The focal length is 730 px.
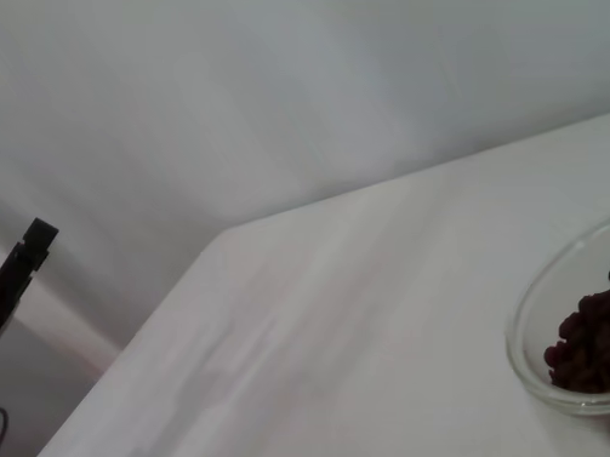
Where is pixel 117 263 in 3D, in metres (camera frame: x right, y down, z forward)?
(-0.303, 0.057, 1.176)

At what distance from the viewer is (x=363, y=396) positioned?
1.340ft

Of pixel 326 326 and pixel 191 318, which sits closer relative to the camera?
pixel 326 326

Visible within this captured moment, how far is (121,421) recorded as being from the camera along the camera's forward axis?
0.63m

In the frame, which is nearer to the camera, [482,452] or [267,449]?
[482,452]

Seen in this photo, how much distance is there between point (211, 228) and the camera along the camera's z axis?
35.58 inches

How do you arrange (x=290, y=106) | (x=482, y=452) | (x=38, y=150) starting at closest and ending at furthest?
1. (x=482, y=452)
2. (x=290, y=106)
3. (x=38, y=150)

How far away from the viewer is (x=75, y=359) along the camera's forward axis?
5.432 feet

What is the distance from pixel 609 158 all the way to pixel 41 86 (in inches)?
26.18

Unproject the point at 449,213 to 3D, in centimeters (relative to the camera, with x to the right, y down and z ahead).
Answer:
(9.7, -1.0, 49.8)

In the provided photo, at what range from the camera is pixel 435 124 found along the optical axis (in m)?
0.56

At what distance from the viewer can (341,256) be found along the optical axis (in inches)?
22.33

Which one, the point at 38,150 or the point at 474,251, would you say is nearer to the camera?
the point at 474,251

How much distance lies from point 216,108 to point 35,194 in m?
0.56

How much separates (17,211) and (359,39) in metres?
0.90

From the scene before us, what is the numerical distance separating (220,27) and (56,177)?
525 millimetres

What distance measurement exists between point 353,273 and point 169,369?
0.21 metres

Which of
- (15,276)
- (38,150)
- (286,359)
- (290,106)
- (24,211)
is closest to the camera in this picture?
(15,276)

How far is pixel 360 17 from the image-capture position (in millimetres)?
528

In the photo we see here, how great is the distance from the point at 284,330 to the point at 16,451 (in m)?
1.35

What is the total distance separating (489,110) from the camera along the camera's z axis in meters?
0.53

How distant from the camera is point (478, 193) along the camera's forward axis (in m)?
0.49

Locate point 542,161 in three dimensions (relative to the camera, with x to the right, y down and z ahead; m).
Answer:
(0.149, -0.042, 0.467)
